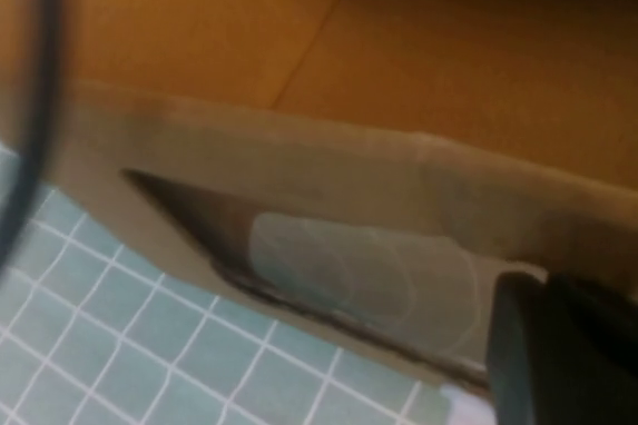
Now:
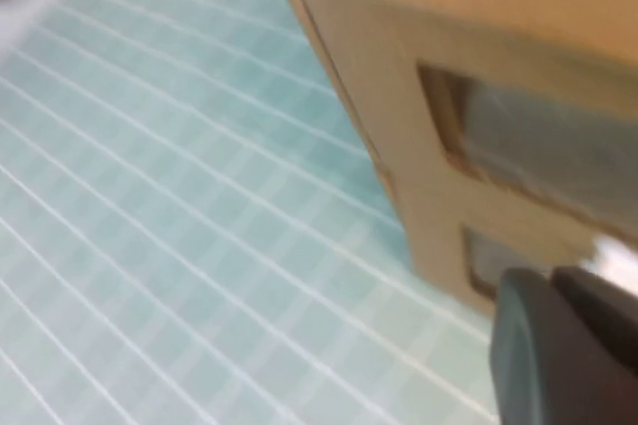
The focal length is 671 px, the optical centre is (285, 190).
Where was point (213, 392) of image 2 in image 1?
[146, 393]
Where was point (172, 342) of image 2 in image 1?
[94, 346]
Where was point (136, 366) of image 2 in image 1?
[55, 380]
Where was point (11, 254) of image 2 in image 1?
out of view
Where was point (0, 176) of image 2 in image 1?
out of view
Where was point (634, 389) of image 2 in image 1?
on the gripper
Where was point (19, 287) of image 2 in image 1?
out of view
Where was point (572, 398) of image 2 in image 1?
on the gripper
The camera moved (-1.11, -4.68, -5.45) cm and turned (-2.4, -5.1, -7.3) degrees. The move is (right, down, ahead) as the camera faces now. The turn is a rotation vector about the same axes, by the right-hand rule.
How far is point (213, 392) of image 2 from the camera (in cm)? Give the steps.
Match in image 1: (146, 393)
Lens distortion: small
Without the rotation = (146, 393) rotated by (2.4, 5.1, 7.3) degrees = (186, 345)
Disparity in y = 345 - 392 = -47 px
Pixels from centre = 345 - 190 = 155 px
Depth = (focal length * move down - pixels from centre * move ahead) / disparity = (671 * (-4.68) - 155 * (-5.45)) / (-47) = (-3140.28 - (-844.75)) / (-47) = -2295.53 / (-47) = 48.8 cm
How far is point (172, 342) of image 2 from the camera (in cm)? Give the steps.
Match in image 1: (94, 346)
Lens distortion: small
Without the rotation = (94, 346) rotated by (2.4, 5.1, 7.3) degrees = (142, 293)
Disparity in y = 293 - 342 = -49 px
Pixels from centre = 293 - 190 = 103 px
Depth = (focal length * move down - pixels from centre * move ahead) / disparity = (671 * (-4.68) - 103 * (-5.45)) / (-49) = (-3140.28 - (-561.35)) / (-49) = -2578.93 / (-49) = 52.6 cm
